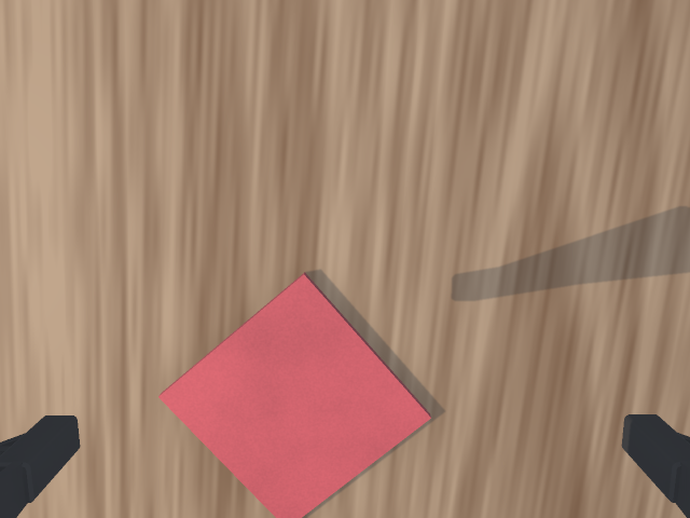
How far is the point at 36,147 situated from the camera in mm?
159

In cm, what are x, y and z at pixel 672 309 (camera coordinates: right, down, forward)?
(9.3, 1.4, 16.6)

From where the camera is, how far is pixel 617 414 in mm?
173

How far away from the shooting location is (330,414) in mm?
170

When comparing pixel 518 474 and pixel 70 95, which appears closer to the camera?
pixel 70 95

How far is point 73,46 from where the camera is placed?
153 millimetres

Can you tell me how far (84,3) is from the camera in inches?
5.96

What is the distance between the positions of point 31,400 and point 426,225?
12.6 centimetres

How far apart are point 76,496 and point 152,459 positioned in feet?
0.090

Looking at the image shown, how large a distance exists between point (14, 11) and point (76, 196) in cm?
4.9

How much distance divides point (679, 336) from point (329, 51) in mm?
127

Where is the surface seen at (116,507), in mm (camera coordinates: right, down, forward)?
(-70, 76, 180)

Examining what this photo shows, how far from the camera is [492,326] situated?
0.168 metres

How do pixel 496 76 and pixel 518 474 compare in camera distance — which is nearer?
pixel 496 76

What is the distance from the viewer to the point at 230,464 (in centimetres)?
17.4

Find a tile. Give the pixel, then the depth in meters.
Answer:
[295,401], 0.169 meters

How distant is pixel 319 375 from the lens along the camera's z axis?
0.551ft
